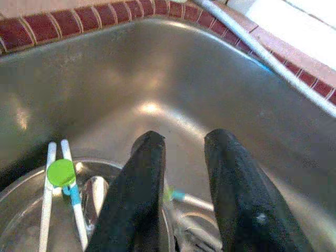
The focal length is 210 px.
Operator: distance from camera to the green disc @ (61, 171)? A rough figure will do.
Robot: 20 cm
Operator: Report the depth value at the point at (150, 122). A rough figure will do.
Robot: 29 cm
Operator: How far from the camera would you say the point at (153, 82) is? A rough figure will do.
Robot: 27 cm
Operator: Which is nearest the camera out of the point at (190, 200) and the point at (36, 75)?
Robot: the point at (36, 75)
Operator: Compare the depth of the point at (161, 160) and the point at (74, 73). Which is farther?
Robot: the point at (74, 73)
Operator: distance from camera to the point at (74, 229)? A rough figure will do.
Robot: 20 cm
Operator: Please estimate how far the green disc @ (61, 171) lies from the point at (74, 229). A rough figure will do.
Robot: 6 cm
